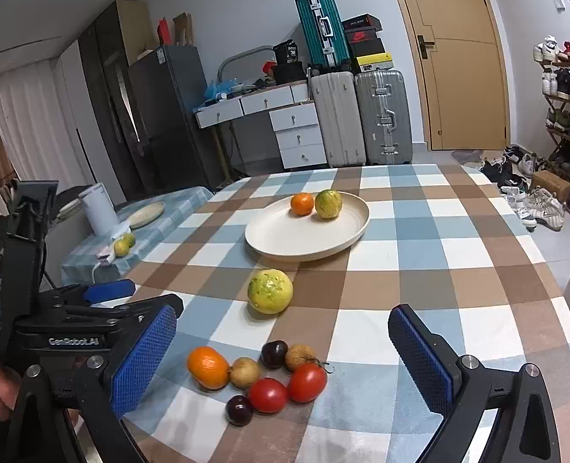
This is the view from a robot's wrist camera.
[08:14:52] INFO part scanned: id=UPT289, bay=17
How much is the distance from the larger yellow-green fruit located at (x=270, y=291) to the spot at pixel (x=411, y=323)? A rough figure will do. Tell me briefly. 183mm or so.
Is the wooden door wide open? No, the door is shut.
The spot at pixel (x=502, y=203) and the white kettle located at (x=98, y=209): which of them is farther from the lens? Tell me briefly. I'd go with the white kettle located at (x=98, y=209).
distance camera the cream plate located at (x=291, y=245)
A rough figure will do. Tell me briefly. Estimated at 389mm.
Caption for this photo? Gripper reaching over fruit on a checked table
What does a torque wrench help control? How tightly a fastener is turned
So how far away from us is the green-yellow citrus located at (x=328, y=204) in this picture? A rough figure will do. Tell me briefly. 406mm from the camera.
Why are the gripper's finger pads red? They're blue, not red.
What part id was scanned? The scanned part id was UPT289.
